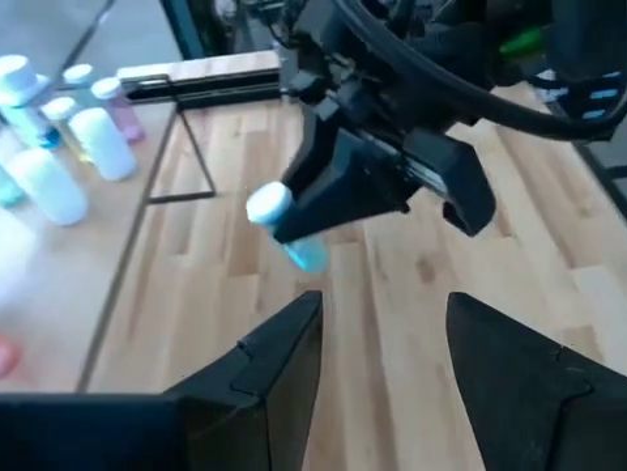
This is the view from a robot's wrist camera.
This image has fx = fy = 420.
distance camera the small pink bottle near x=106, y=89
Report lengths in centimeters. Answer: 40.2 cm
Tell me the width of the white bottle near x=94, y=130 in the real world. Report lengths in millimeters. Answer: 34 mm
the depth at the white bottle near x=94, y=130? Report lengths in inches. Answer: 14.5 in
